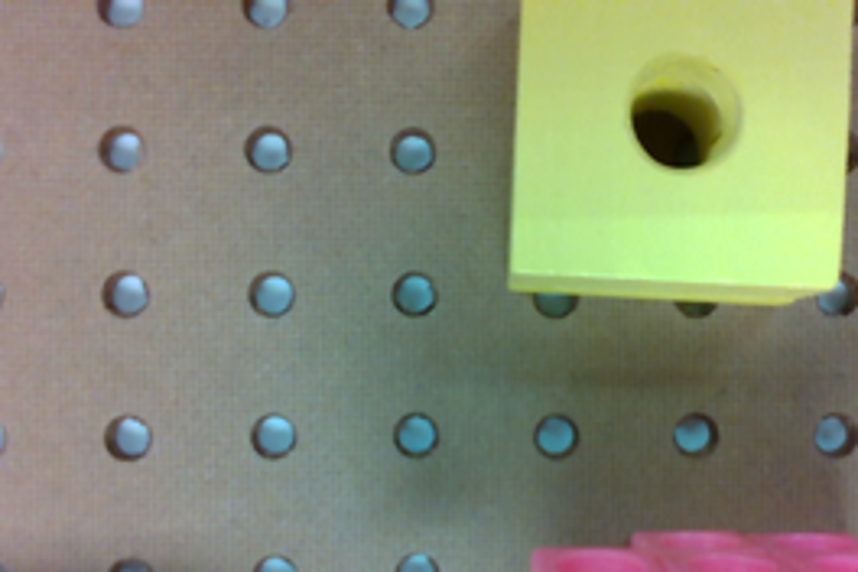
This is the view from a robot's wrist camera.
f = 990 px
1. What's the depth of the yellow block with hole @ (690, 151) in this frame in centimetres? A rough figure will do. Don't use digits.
Eighteen centimetres
